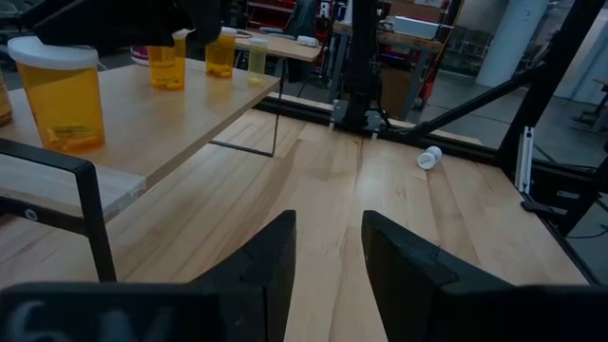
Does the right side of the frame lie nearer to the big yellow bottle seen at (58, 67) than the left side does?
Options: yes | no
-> no
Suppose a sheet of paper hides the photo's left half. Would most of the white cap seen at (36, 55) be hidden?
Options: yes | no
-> yes
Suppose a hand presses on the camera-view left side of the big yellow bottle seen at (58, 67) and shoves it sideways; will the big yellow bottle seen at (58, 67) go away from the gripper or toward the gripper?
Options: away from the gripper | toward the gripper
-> toward the gripper
